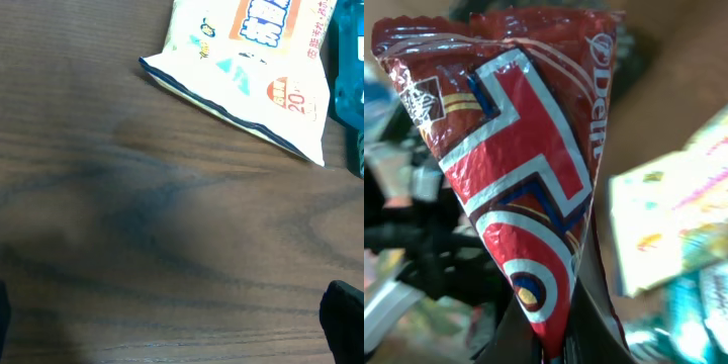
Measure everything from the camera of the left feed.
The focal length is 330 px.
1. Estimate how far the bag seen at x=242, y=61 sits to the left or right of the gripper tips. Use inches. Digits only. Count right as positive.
2.0
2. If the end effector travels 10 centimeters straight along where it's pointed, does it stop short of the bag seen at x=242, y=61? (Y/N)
Y.
